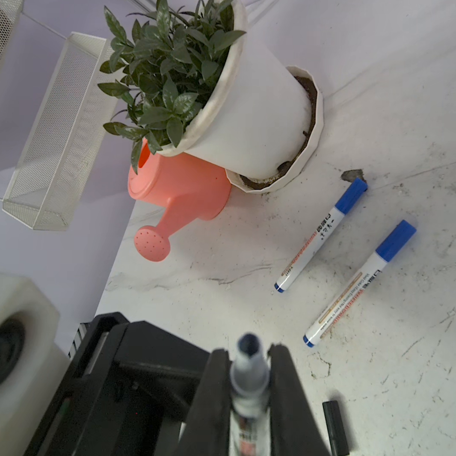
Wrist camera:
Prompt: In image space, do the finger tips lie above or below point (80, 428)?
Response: Above

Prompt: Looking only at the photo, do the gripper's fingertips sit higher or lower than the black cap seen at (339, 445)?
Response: Higher

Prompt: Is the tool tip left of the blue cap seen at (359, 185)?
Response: Yes

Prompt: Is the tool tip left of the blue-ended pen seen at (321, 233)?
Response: Yes

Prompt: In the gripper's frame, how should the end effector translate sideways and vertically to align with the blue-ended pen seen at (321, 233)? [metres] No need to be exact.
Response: Right 0.07 m; down 0.07 m

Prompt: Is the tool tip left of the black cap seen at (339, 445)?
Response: Yes

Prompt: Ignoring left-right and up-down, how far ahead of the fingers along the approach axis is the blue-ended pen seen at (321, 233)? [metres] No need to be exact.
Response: About 0.18 m

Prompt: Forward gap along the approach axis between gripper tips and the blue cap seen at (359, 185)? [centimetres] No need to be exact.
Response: About 19 cm

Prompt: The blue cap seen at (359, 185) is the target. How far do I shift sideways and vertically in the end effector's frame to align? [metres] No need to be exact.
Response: Right 0.10 m; down 0.02 m

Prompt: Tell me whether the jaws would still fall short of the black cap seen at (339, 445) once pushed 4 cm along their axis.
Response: Yes

